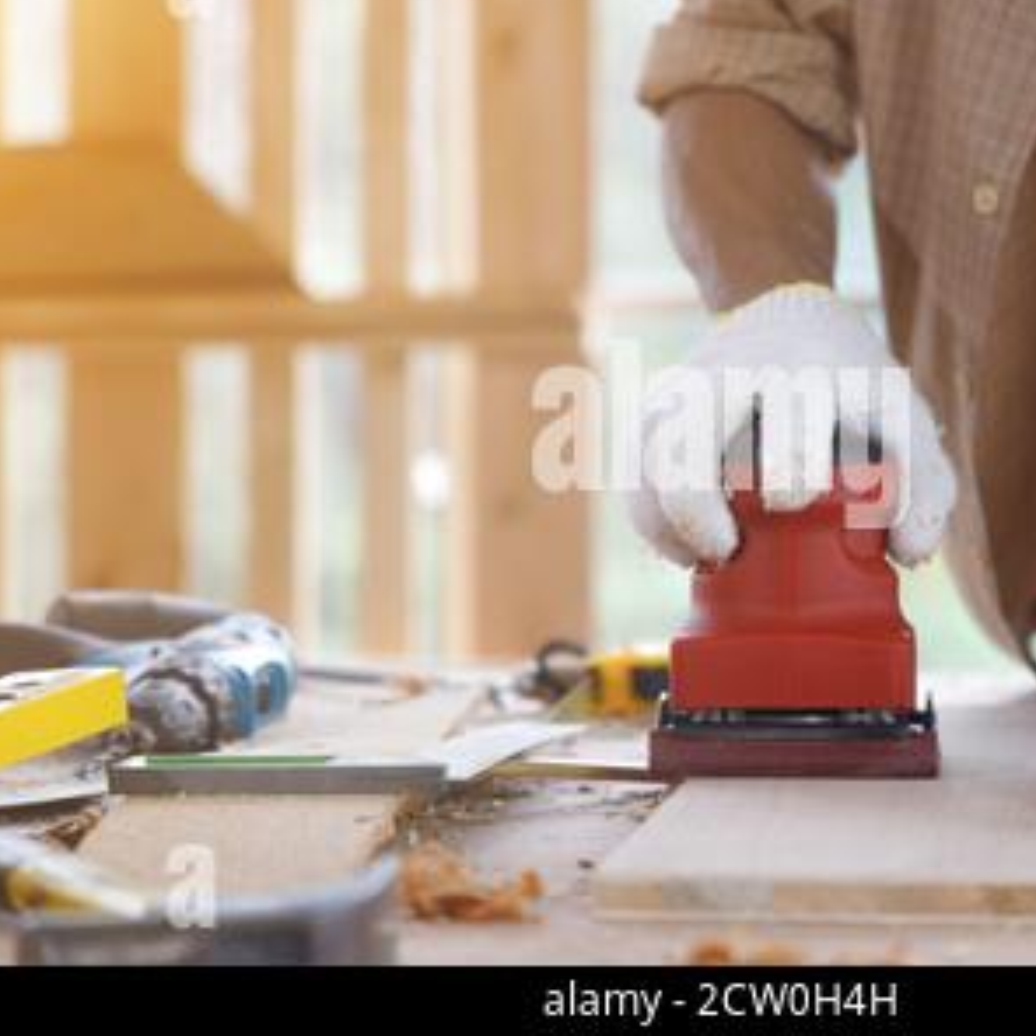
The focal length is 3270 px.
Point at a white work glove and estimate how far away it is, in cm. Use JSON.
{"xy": [785, 425], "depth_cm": 135.9}
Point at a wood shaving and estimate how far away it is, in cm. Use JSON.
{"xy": [463, 890], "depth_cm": 114.0}
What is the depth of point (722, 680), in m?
1.33
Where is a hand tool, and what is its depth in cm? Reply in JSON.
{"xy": [337, 768], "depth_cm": 126.9}
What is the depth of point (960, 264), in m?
1.62
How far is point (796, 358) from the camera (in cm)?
142.0
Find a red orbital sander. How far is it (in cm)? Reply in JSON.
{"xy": [799, 652], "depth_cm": 132.3}
